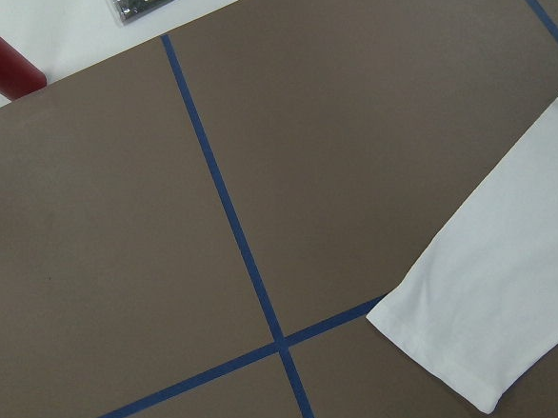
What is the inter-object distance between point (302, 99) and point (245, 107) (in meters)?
0.066

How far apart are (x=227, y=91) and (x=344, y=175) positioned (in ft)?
0.566

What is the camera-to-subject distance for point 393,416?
15.58 inches

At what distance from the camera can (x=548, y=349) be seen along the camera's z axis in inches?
15.32

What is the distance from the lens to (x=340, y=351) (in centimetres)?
41.8

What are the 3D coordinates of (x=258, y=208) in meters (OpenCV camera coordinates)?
(-0.022, -0.001, 0.472)

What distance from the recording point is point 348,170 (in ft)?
1.535

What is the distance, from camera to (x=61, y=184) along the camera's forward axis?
51.9 cm

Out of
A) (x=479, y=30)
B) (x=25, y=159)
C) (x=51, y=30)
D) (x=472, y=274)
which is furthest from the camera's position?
(x=51, y=30)

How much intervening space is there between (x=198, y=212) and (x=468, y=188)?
281 millimetres

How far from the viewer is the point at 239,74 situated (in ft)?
1.715

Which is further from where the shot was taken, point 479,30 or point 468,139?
point 479,30

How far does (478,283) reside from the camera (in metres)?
0.414

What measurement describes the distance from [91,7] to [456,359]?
2.369ft

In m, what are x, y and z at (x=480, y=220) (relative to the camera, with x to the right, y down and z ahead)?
(0.198, 0.011, 0.431)

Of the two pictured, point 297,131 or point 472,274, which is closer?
point 472,274

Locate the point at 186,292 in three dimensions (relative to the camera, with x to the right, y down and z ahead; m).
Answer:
(-0.095, 0.086, 0.459)

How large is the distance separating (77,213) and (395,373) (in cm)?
37.8

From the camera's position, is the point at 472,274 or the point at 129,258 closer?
the point at 472,274

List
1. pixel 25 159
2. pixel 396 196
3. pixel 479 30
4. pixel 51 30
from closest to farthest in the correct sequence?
pixel 396 196 < pixel 479 30 < pixel 25 159 < pixel 51 30

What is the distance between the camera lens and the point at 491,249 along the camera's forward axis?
0.421 meters

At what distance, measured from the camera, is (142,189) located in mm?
500
